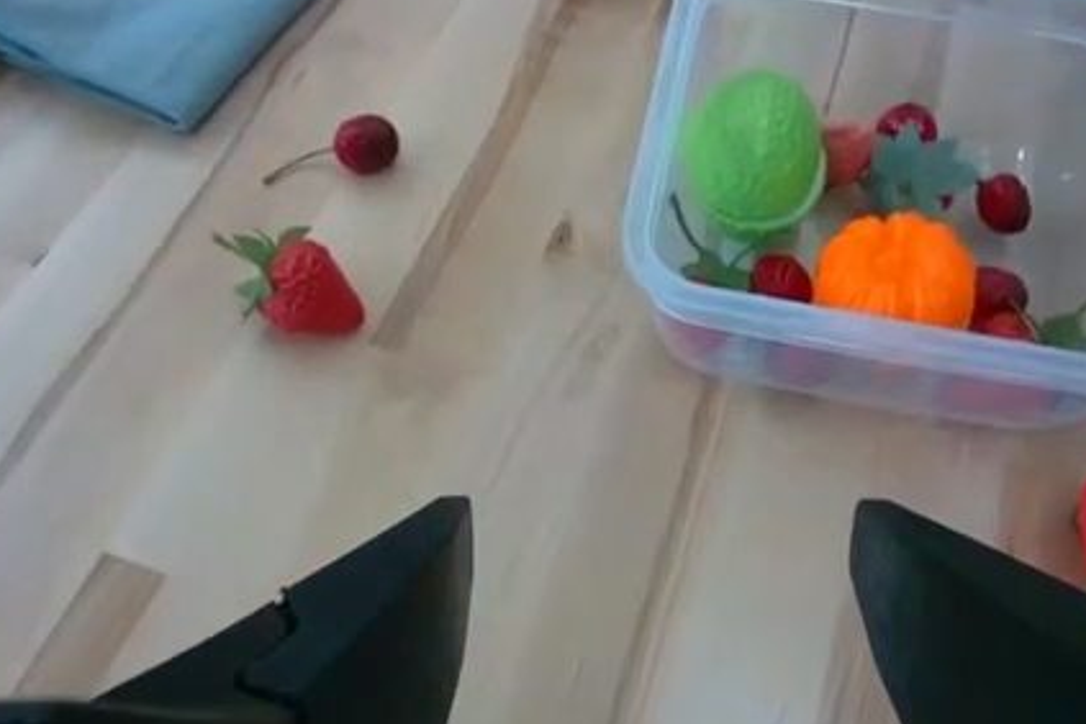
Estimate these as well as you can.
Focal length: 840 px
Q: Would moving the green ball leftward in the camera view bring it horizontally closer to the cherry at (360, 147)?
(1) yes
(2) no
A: 1
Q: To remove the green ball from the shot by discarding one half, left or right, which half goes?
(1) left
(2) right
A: 2
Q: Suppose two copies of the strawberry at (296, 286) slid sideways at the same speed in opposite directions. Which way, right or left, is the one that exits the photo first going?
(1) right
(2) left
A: 2
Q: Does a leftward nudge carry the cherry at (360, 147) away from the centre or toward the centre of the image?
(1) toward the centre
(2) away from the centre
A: 2
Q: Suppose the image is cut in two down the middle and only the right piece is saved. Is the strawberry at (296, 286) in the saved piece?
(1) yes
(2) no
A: 2
